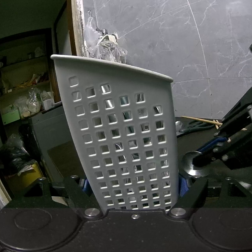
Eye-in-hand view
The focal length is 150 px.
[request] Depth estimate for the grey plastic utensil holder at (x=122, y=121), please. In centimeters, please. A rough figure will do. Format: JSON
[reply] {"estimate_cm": 8}
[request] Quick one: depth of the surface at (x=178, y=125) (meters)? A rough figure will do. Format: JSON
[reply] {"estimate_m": 0.41}
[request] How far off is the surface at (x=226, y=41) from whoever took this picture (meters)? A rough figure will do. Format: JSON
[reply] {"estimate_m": 0.33}
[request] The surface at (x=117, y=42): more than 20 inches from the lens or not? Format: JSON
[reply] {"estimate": true}
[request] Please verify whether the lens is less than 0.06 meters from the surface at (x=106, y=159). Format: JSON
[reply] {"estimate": false}
